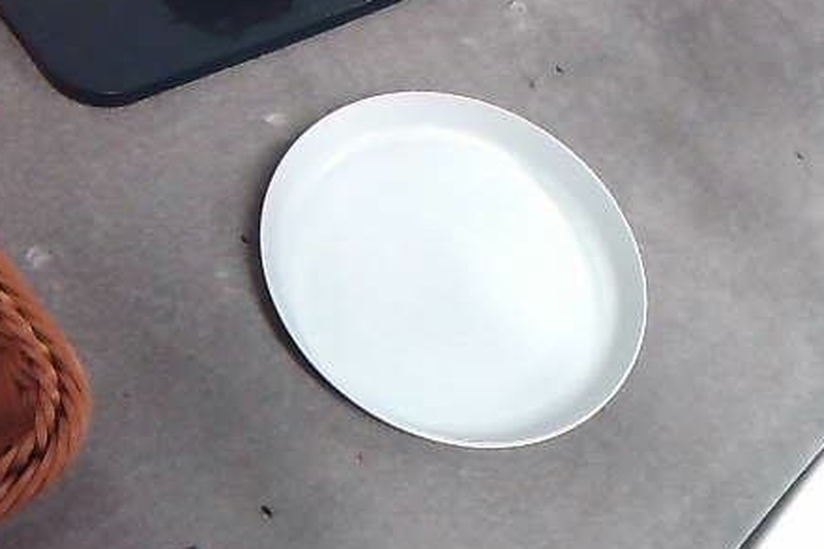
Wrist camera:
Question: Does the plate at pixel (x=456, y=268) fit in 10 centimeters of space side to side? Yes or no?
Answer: No.

